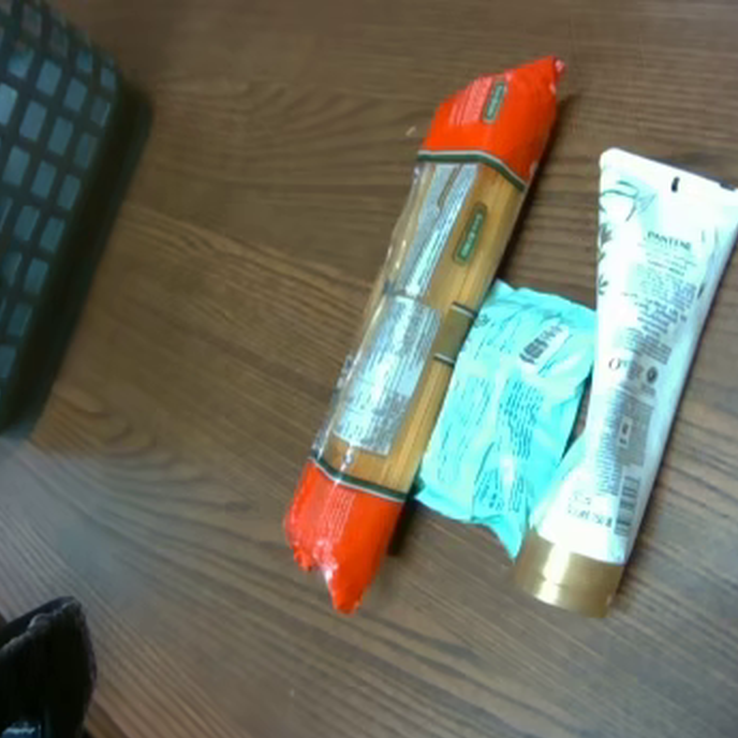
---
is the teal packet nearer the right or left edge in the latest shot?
right
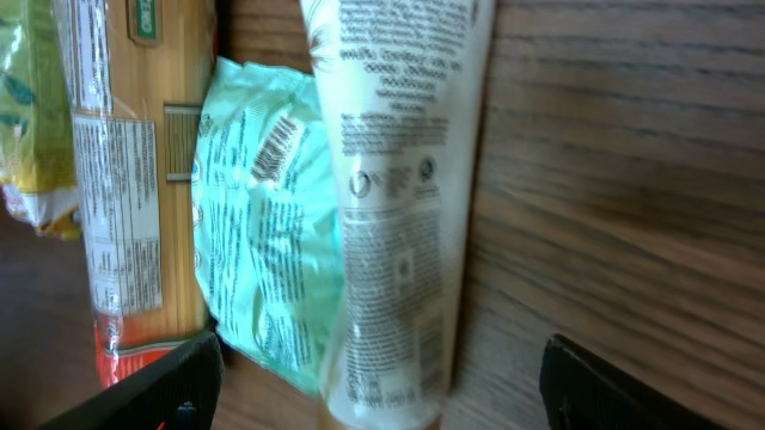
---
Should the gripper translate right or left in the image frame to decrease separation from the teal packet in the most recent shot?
left
